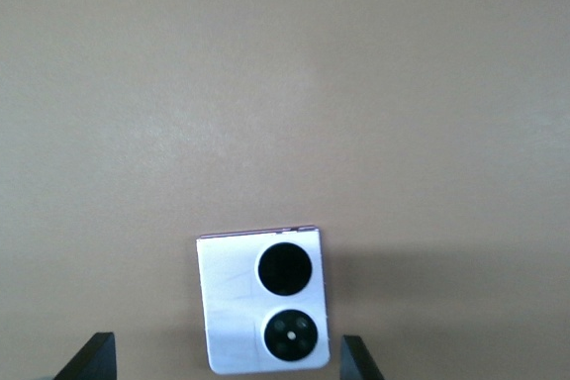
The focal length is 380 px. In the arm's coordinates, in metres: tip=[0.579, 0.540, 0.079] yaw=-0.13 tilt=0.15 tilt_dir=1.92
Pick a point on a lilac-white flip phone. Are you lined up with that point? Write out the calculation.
Lilac-white flip phone: pixel (261, 300)
Spot straight below the gripper: (244, 309)
Error right in the image ≈ 0.010 m
Error up in the image ≈ 0.005 m
Image right, in the arm's axes = (cos(yaw), sin(yaw)) = (cos(-0.13), sin(-0.13)) = (0.992, -0.130)
Image up, in the arm's axes = (-sin(yaw), cos(yaw)) = (0.130, 0.992)
Move = error right * image right + error up * image up = 0.010 * (0.992, -0.130) + 0.005 * (0.130, 0.992) = (0.011, 0.004) m
Goal = tip + move = (0.579, 0.540) + (0.011, 0.004) = (0.590, 0.544) m
Distance to move = sqrt(0.011^2 + 0.004^2) = 0.012 m
Lined up (within 0.02 m)? 0.012 < 0.02, so yes
